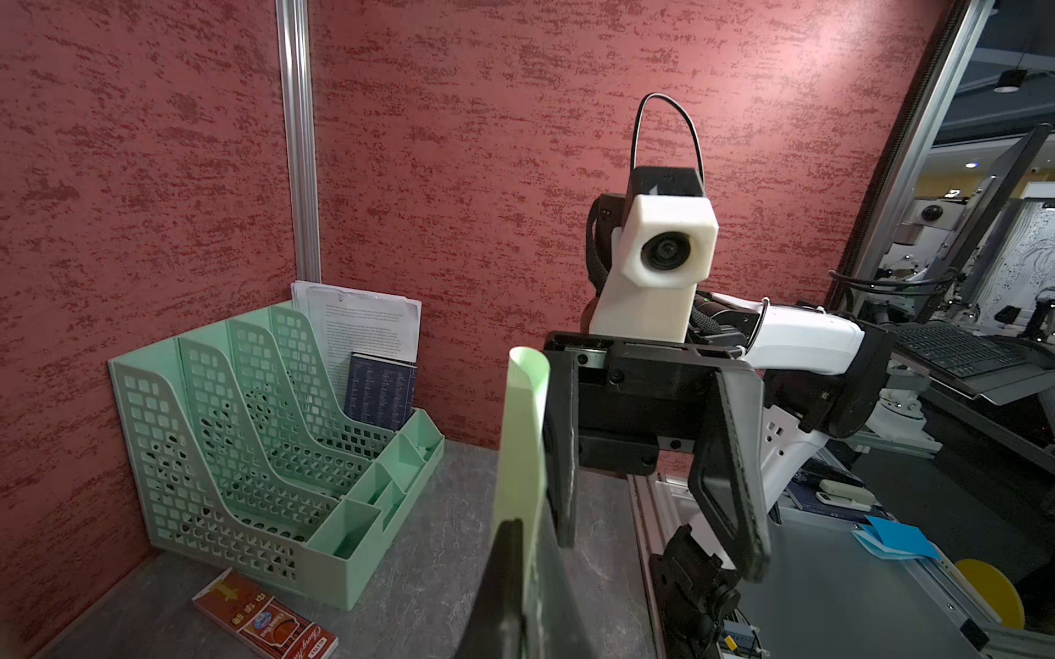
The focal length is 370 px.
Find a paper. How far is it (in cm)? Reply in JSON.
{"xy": [360, 321], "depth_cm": 73.0}
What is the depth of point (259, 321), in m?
0.651
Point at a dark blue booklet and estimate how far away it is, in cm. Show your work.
Location: (379, 396)
Opposite edges: (373, 425), (386, 359)
Span in pixels = √((386 − 373)² + (425 − 359)²) = 67 px
Real span ≈ 12.7 cm
Depth = focal length × real span ÷ span in pixels = 370 × 12.7 ÷ 67 = 70.1 cm
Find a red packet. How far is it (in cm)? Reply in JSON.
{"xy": [232, 600], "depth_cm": 47.3}
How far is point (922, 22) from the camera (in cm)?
54.8
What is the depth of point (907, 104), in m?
0.577
